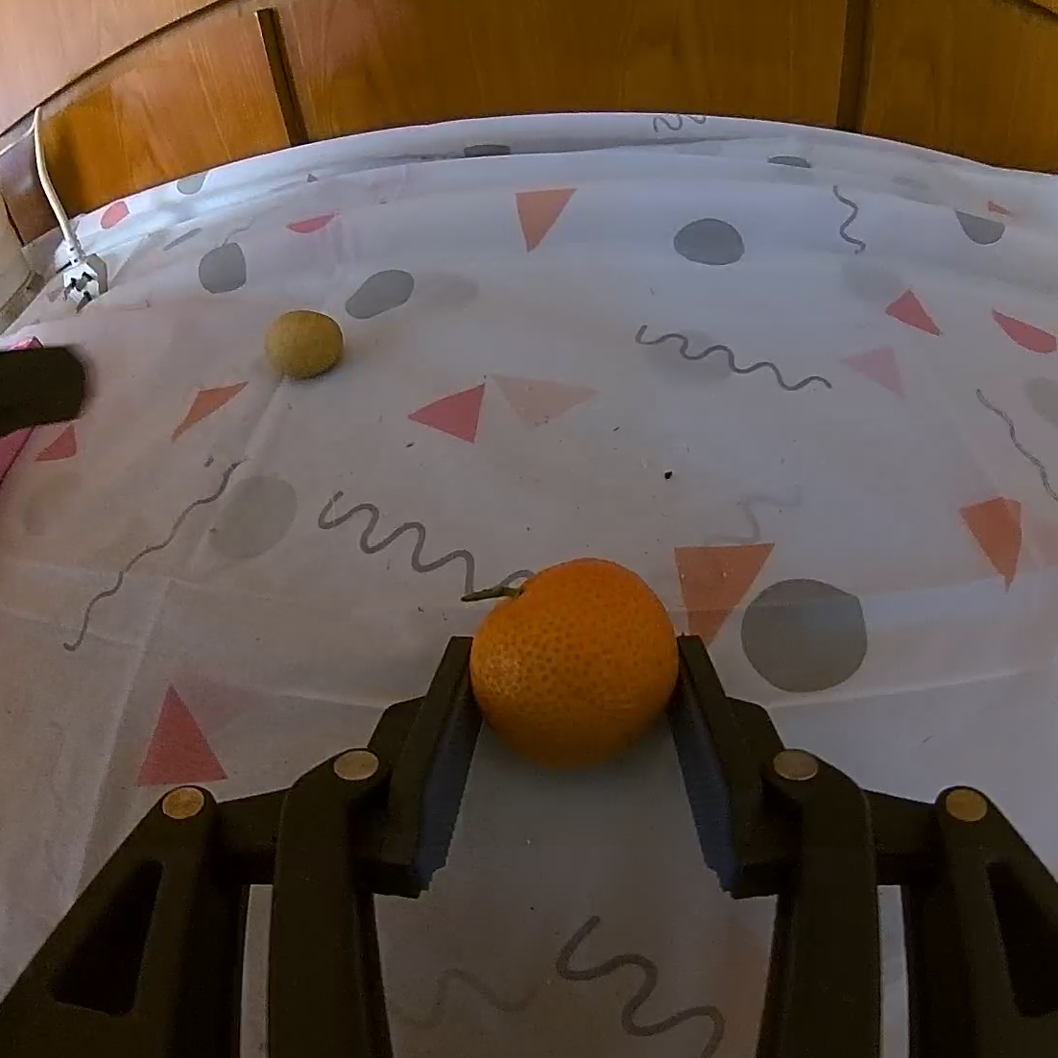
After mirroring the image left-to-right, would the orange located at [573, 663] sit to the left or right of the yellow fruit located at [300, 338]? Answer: left
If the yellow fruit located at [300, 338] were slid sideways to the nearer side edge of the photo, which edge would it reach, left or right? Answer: left
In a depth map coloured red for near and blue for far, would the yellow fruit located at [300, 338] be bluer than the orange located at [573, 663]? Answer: yes
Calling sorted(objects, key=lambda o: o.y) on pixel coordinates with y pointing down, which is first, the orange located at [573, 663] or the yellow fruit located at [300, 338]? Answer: the yellow fruit
